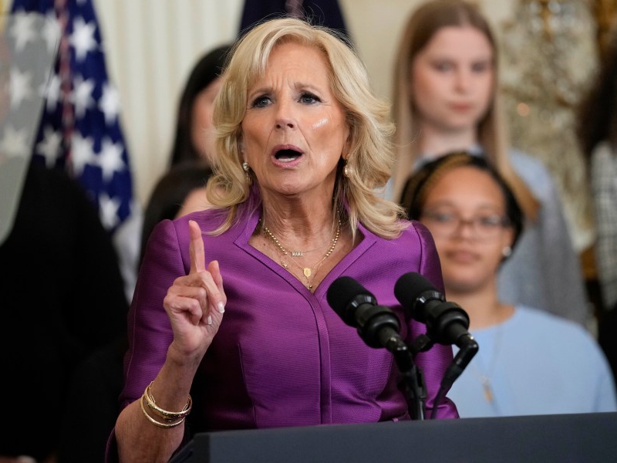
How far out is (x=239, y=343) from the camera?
398 centimetres

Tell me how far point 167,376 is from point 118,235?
5.55 meters

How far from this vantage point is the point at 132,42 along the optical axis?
36.1 ft

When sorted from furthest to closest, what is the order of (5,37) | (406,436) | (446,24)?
(446,24) > (5,37) > (406,436)

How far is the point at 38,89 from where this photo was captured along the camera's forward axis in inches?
272

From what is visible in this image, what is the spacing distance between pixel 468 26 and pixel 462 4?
0.63 feet

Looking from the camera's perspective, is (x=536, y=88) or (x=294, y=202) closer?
(x=294, y=202)

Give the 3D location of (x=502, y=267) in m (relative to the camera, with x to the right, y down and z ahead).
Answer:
(0.71, 0.13, 8.55)

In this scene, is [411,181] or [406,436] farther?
[411,181]

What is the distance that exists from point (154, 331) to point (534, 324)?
328 centimetres

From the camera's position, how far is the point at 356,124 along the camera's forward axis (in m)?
4.34

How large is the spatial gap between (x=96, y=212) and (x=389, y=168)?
3526mm

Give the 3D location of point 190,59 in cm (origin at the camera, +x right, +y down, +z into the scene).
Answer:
(-56, -82, 1104)

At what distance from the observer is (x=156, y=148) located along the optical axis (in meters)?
11.0

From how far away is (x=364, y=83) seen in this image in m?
4.30

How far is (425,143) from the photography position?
342 inches

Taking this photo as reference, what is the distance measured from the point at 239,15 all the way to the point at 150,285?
678 centimetres

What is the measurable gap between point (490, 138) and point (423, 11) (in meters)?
0.58

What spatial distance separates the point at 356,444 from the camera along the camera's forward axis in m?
3.34

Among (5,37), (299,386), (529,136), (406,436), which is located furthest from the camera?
(529,136)

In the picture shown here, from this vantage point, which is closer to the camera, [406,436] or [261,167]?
[406,436]

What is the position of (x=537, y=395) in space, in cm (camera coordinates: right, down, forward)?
(67, 48, 684)

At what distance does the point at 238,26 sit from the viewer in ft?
34.1
